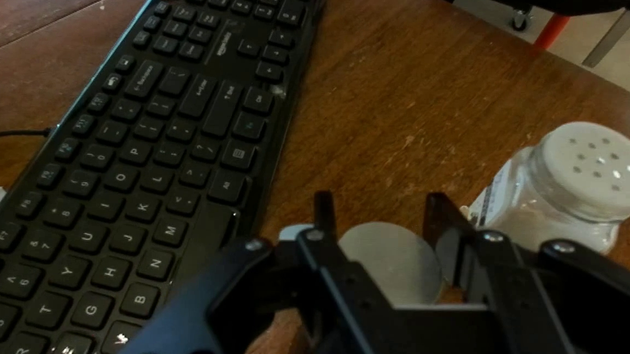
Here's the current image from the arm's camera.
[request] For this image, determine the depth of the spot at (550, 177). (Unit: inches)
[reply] 6.0
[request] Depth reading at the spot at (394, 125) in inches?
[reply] 11.6
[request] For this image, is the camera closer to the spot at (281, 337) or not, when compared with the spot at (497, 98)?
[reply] yes
